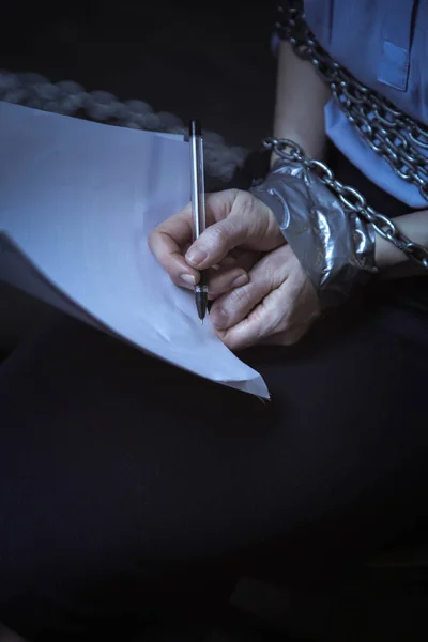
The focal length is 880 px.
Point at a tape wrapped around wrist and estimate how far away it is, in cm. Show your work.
Location: (319, 231)
Endpoints: (274, 165), (356, 286)
Apparent size = sqrt((356 - 274)**2 + (286 - 165)**2) = 146 px
Physical size ~ 10.8 cm
Distance from the camera = focal length * physical size / apparent size = 880 * 10.8 / 146 = 65.1 cm
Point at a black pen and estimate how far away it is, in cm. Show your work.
Location: (197, 205)
Endpoints: (195, 120), (201, 321)
Apparent size = sqrt((201 - 195)**2 + (321 - 120)**2) = 201 px
Physical size ~ 13.8 cm
Distance from the camera = focal length * physical size / apparent size = 880 * 13.8 / 201 = 60.4 cm
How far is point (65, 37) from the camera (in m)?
0.72
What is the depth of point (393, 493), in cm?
61.5
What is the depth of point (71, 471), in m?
0.56
